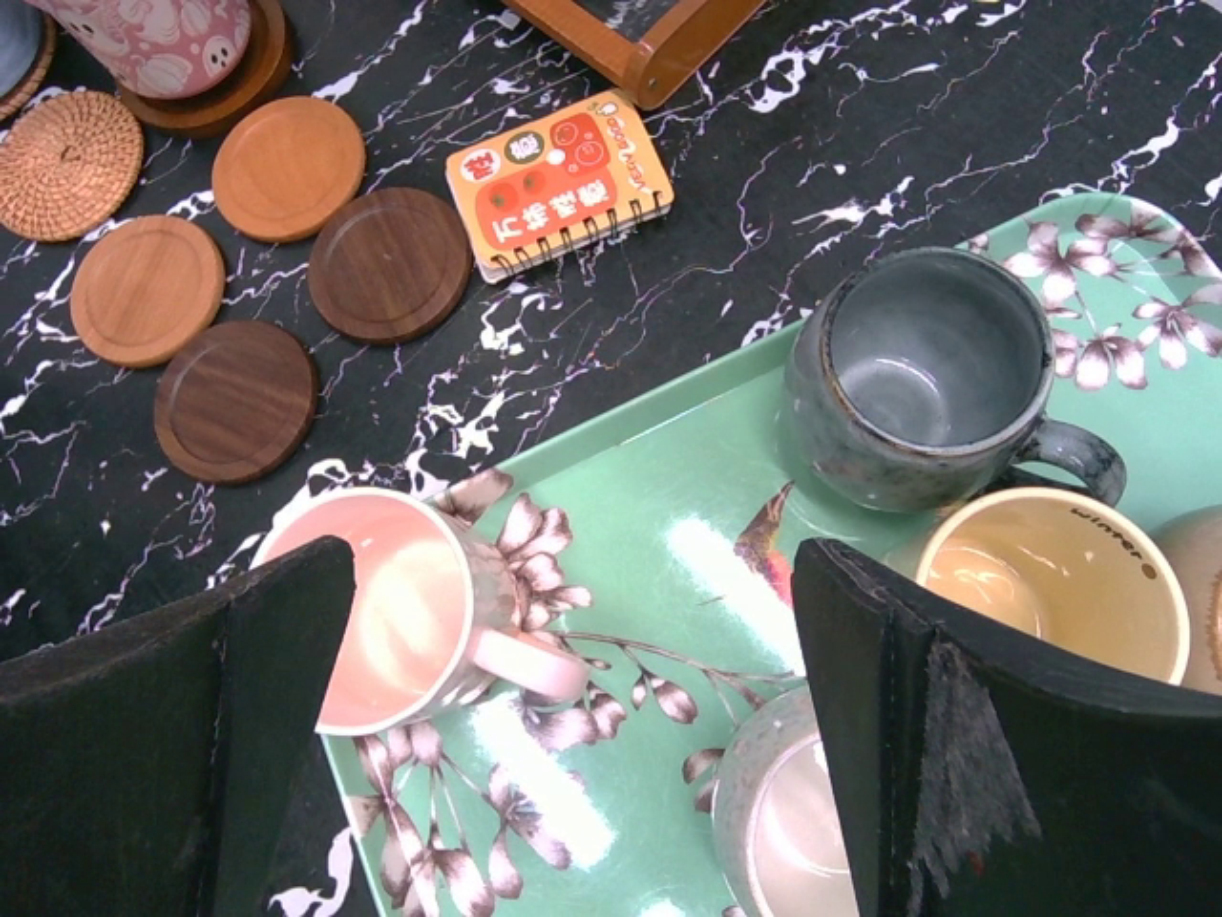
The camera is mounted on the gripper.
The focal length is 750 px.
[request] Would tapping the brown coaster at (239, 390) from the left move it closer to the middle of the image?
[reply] Yes.
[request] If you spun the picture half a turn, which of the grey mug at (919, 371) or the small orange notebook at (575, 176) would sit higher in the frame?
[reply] The grey mug.
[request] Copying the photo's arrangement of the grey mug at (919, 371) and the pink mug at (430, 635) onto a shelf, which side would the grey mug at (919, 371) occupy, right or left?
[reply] Right.
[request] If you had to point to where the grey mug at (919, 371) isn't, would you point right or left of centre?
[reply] Left.
